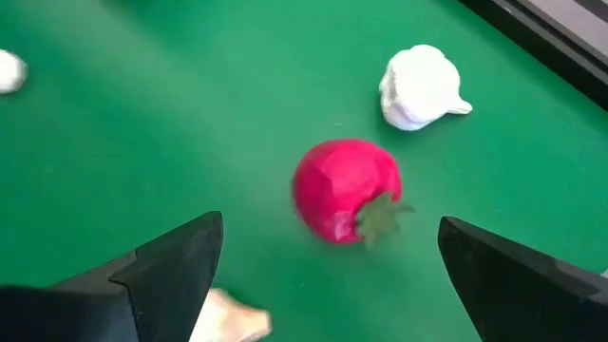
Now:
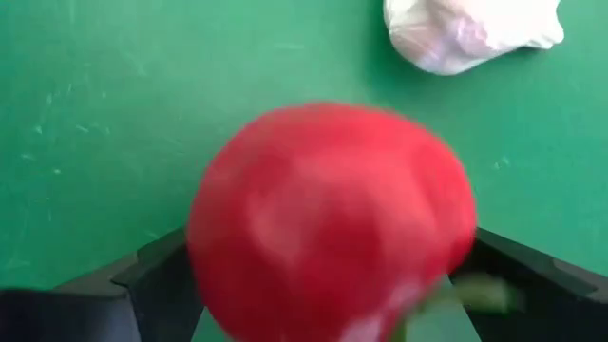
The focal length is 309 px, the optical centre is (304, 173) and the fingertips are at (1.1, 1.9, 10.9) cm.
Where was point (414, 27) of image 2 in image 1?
[390, 107]
